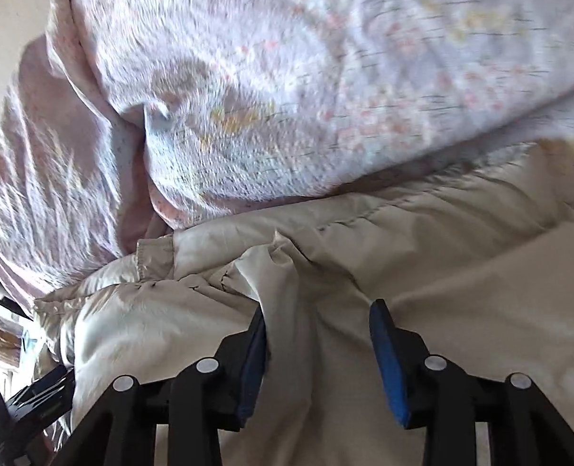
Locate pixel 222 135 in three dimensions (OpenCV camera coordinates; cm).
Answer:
(-5.2, -7.6, 21.9)

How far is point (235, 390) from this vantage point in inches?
2.71

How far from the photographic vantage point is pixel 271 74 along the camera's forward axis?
17.3 centimetres

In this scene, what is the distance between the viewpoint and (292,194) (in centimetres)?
22.8

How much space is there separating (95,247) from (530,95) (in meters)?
0.450

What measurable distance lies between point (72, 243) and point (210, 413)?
1.217ft

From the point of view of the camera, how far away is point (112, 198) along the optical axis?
0.283 m

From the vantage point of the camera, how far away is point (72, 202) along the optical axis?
0.955 ft

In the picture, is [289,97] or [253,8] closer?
[253,8]

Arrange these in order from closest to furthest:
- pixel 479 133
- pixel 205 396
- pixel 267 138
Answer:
pixel 205 396 < pixel 479 133 < pixel 267 138

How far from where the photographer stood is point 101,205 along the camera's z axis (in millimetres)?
289

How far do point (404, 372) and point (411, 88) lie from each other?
6.06 inches

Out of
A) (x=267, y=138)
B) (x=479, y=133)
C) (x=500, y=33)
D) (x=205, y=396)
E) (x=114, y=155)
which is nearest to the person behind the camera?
(x=205, y=396)

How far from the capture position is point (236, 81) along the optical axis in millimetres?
187

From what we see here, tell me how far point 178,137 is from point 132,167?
2.96 inches

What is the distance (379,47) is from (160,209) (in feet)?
0.818

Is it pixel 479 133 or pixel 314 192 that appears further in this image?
pixel 314 192

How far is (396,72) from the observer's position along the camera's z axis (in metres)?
0.145

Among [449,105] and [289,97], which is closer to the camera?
[449,105]

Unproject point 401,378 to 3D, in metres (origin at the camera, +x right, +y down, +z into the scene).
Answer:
(0.030, 0.040, 0.069)

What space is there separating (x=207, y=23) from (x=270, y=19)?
0.046 m

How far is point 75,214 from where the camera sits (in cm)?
29.9

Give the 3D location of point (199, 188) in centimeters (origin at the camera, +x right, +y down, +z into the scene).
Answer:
(-7.7, -3.9, 24.6)
